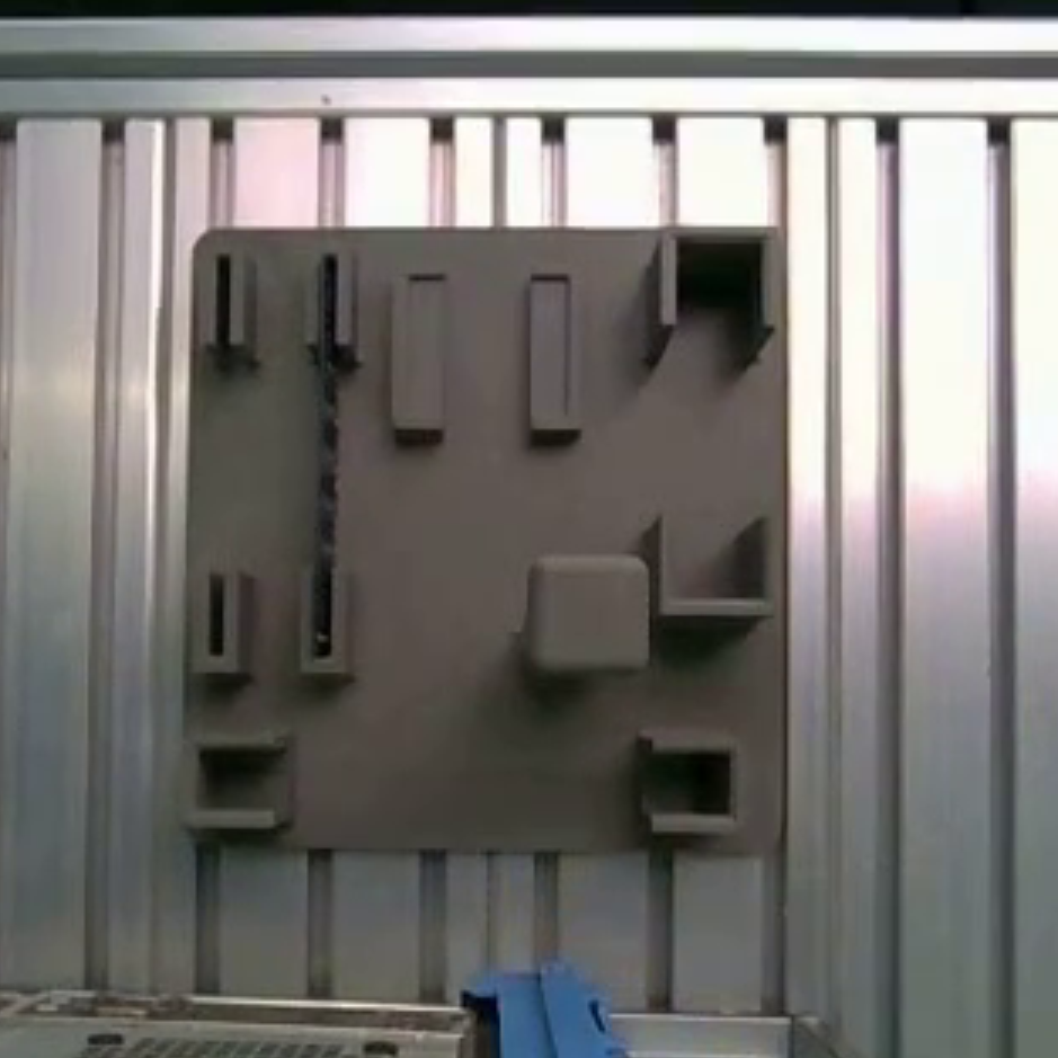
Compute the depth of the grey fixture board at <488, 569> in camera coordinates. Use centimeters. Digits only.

45.9

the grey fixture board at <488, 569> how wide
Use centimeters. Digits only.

20.1

